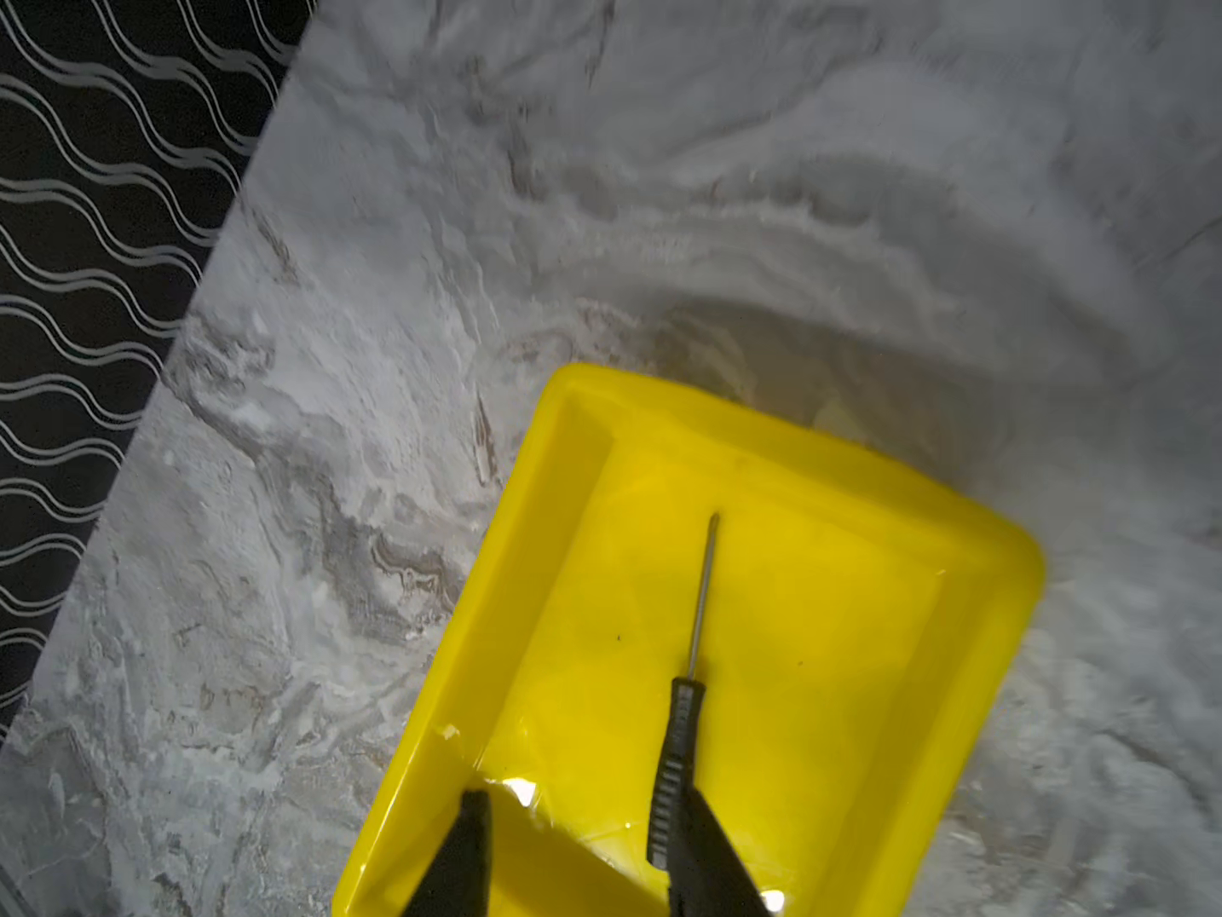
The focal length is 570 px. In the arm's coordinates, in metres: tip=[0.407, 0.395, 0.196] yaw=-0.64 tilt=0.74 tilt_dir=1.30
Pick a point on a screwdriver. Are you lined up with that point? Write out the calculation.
Screwdriver: pixel (677, 761)
Spot straight below the gripper: (720, 709)
Offset right in the picture: about -0.019 m
Offset up in the picture: about -0.021 m
Picture right, in the arm's axes = (cos(yaw), sin(yaw)) = (cos(-0.64), sin(-0.64)) = (0.802, -0.597)
Picture up, in the arm's axes = (-sin(yaw), cos(yaw)) = (0.597, 0.802)
Move = offset right * picture right + offset up * picture up = -0.019 * (0.802, -0.597) + (-0.021) * (0.597, 0.802) = (-0.028, -0.005) m
Target = tip + move = (0.407, 0.395) + (-0.028, -0.005) = (0.379, 0.390) m
Length of the move = sqrt((-0.028)^2 + (-0.005)^2) = 0.028 m
Lined up (within 0.02 m)? 0.028 >= 0.02, so no
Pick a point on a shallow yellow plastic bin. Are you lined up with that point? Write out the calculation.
Shallow yellow plastic bin: pixel (876, 587)
Spot straight below the gripper: (720, 709)
Offset right in the picture: about 0.070 m
Offset up in the picture: about 0.051 m
Picture right, in the arm's axes = (cos(yaw), sin(yaw)) = (cos(-0.64), sin(-0.64)) = (0.802, -0.597)
Picture up, in the arm's axes = (-sin(yaw), cos(yaw)) = (0.597, 0.802)
Move = offset right * picture right + offset up * picture up = 0.070 * (0.802, -0.597) + 0.051 * (0.597, 0.802) = (0.087, -0.001) m
Target = tip + move = (0.407, 0.395) + (0.087, -0.001) = (0.494, 0.394) m
Length of the move = sqrt(0.087^2 + (-0.001)^2) = 0.087 m
Lined up (within 0.02 m)? 0.087 >= 0.02, so no
